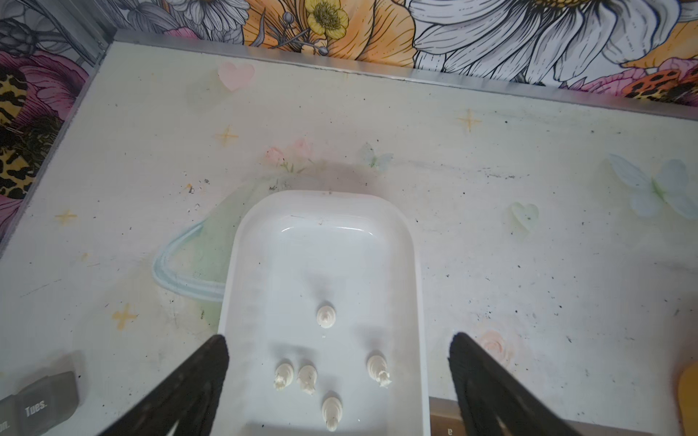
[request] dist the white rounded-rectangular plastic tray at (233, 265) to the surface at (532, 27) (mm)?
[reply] 441 mm
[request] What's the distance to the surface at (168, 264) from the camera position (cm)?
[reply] 27.0 cm
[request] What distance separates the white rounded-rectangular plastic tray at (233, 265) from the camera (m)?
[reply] 0.207 m
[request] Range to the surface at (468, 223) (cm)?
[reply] 29.7 cm
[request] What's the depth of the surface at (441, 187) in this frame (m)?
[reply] 0.311 m
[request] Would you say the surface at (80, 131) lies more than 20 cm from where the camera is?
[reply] yep
